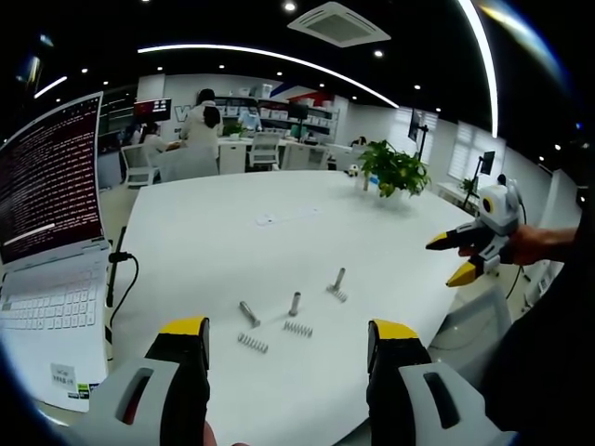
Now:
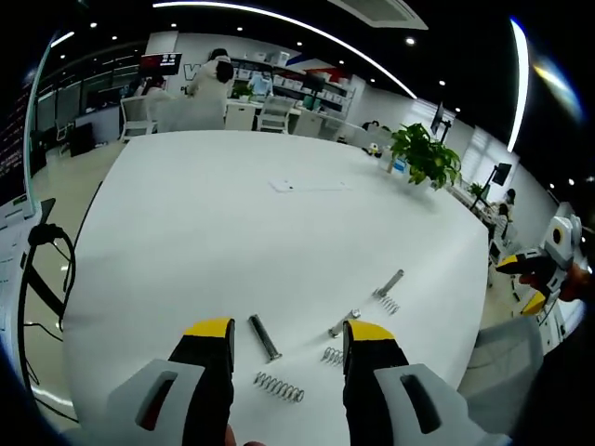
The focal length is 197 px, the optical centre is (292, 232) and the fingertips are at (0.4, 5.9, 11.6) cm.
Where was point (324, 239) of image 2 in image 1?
[295, 255]
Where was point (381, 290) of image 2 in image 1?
[334, 285]
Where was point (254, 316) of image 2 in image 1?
[241, 302]
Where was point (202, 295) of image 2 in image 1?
[209, 295]
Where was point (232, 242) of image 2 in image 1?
[228, 263]
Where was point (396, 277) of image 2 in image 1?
[341, 275]
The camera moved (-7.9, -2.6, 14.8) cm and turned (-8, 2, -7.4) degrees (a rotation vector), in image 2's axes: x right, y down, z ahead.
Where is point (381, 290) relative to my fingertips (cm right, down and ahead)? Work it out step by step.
Same point in image 1: (334, 285)
Lens distortion: too large to triangulate
Depth ≈ 28.9 cm
Right of the camera ≈ 14.6 cm
Down from the camera ≈ 9.6 cm
Offset = (right, down, depth) - fingertips = (14.6, 9.6, 28.9) - (0.4, 5.9, 11.6) = (14.2, 3.7, 17.3) cm
Would closing now pinch that exact spot? no
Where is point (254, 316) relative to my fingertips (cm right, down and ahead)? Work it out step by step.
Same point in image 1: (241, 302)
Lens distortion: small
Corrected for the turn = (241, 302) rotated by (8, -2, 7.4) degrees = (229, 266)
Disparity in y = 266 - 316 = -50 px
Pixels from centre = 266 - 232 = 34 px
Depth = (focal length · move down - pixels from centre · move ahead) / disparity = (197 · (-2.6) - 34 · 14.8) / (-50) = (-512.2 - 503.2) / (-50) = -1015.4 / (-50) = 20.3 cm
Right of the camera ≈ -4.3 cm
Down from the camera ≈ 9.5 cm
Offset = (right, down, depth) - fingertips = (-4.3, 9.5, 20.3) - (0.4, 5.9, 11.6) = (-4.7, 3.6, 8.7) cm
Would closing now pinch that exact spot? no
